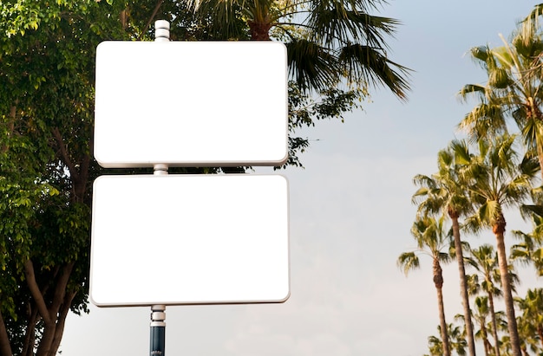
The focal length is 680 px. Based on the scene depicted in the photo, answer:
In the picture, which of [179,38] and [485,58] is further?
[485,58]

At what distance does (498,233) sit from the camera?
27.5 meters

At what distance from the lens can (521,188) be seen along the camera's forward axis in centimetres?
2675

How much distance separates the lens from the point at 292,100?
16.5m

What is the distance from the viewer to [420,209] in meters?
38.9

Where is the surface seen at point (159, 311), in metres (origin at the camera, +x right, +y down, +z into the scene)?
(-0.33, 0.39, 1.99)

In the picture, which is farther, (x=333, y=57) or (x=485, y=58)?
(x=485, y=58)

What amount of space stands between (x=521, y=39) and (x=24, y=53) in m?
13.9

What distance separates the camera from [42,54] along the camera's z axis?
1183cm

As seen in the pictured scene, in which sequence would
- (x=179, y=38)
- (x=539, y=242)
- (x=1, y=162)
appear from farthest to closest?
(x=539, y=242) > (x=179, y=38) > (x=1, y=162)

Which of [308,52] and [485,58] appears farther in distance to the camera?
[485,58]

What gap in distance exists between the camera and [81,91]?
39.3 feet

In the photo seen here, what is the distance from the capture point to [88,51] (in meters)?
11.9

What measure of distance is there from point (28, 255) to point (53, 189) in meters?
1.54

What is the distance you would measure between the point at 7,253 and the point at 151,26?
22.2 ft

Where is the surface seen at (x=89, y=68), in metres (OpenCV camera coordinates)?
(-3.37, -2.02, 12.62)

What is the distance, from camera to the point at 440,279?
4584 cm

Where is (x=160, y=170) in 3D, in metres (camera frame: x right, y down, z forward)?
(-0.34, -0.02, 2.06)

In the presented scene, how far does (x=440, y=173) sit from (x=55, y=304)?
23.6 m

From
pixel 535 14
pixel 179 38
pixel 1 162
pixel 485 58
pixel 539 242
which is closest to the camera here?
pixel 1 162

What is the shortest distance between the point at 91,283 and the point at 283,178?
638mm

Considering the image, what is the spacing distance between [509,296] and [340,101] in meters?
13.7

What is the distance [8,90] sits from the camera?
1146cm
